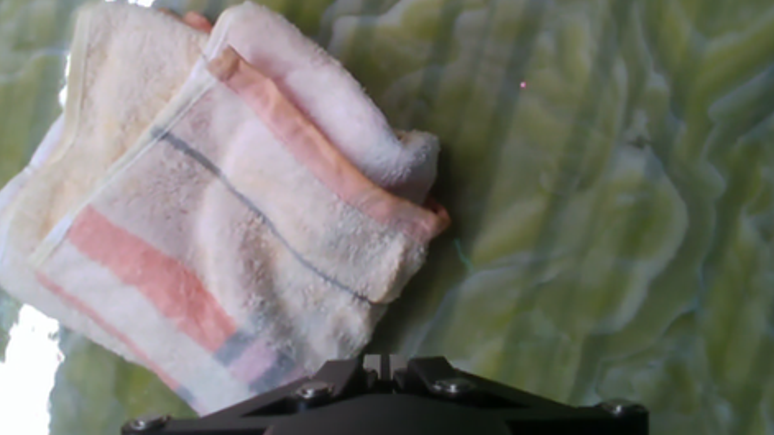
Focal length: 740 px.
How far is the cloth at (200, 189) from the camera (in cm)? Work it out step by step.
Actual span ≈ 17.7 cm
Edges: (68, 105), (384, 306)
Apparent span = √((384 − 68)² + (306 − 105)²) = 375 px
Distance from the camera = focal length × actual span / apparent span = 740 × 17.7 / 375 = 34.9 cm
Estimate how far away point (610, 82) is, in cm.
36.9
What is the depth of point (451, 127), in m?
0.381
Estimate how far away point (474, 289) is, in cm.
38.8
